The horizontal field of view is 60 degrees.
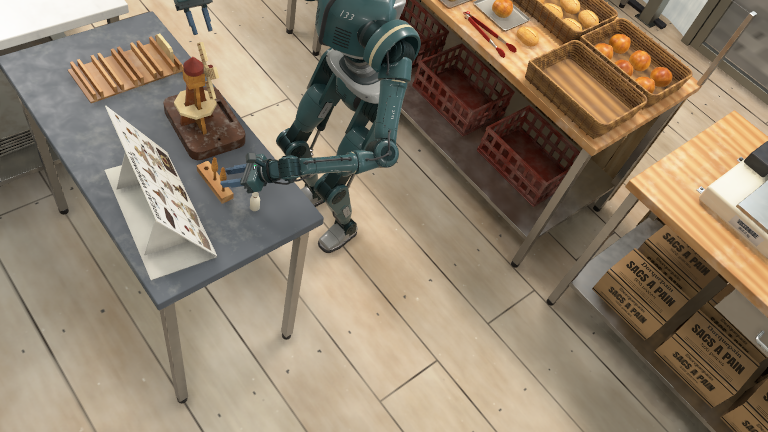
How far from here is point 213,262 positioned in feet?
6.317

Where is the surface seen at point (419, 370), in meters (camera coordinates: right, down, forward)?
(0.147, 0.641, 2.781)

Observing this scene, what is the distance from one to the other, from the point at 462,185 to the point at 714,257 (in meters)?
1.404

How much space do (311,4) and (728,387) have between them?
299.2cm

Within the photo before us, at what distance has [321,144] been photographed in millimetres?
3402

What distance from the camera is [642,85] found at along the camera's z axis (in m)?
2.606

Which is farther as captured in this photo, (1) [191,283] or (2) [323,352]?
(2) [323,352]

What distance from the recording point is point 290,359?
2.707m

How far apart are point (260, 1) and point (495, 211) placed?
1893 millimetres

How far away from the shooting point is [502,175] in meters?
3.194

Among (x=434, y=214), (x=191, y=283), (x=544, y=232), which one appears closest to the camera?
(x=191, y=283)

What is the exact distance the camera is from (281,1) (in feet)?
13.115

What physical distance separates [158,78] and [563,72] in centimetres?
152.2

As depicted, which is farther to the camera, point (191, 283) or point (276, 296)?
point (276, 296)

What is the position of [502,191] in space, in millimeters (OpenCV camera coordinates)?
(556, -115, 3144)

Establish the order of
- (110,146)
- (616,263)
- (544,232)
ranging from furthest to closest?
(544,232), (616,263), (110,146)

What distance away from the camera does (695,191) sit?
2.397 metres

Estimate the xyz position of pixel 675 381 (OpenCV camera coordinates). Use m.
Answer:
(1.182, 0.671, 2.717)

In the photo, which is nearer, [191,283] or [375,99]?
[191,283]

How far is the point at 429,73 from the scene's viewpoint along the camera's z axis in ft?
10.802

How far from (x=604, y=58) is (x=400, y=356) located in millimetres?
1454

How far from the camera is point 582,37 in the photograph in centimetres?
266.5

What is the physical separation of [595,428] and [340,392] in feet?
3.506
